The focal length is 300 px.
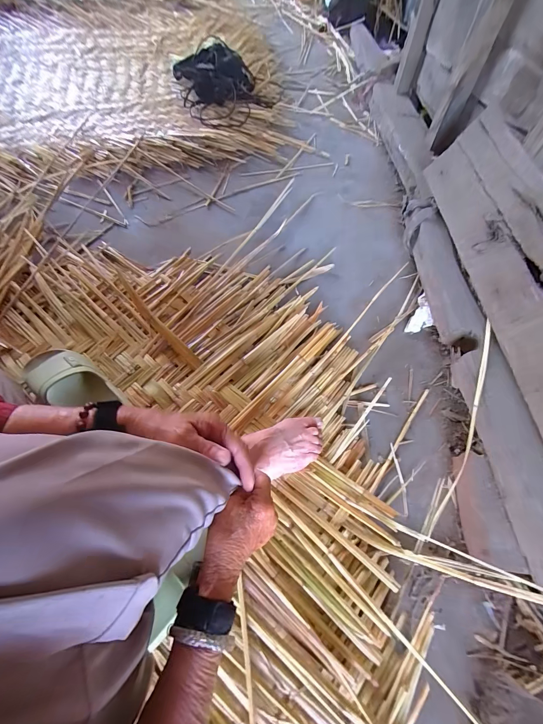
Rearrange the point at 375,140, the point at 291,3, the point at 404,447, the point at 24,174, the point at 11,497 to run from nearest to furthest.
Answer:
the point at 11,497, the point at 404,447, the point at 24,174, the point at 375,140, the point at 291,3

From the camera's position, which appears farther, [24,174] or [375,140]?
[375,140]

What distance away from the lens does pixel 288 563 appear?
0.42 m

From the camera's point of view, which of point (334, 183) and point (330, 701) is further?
point (334, 183)

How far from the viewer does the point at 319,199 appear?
83.9 cm

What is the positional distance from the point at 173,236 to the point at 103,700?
831 mm

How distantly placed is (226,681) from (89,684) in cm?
28.1

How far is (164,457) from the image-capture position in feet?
0.72

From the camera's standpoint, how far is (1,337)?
57.8 centimetres

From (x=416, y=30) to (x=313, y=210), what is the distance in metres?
0.55

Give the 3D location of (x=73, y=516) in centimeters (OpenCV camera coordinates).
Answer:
(-9.2, 7.2, 13.8)

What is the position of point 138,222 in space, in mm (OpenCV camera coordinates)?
(-363, -380, 810)

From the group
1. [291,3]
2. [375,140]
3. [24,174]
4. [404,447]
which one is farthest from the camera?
[291,3]

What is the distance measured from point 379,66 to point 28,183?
1.27 m

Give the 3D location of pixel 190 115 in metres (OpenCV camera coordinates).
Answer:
(-0.277, -0.848, 1.021)

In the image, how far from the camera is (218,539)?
305 millimetres

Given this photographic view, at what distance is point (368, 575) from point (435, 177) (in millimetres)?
751

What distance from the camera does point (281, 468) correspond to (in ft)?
1.54

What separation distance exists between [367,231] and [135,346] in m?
0.63

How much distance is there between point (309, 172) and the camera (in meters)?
0.91

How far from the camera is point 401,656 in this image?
1.203ft

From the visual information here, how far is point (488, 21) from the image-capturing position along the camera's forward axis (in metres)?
0.58

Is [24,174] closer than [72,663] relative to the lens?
No
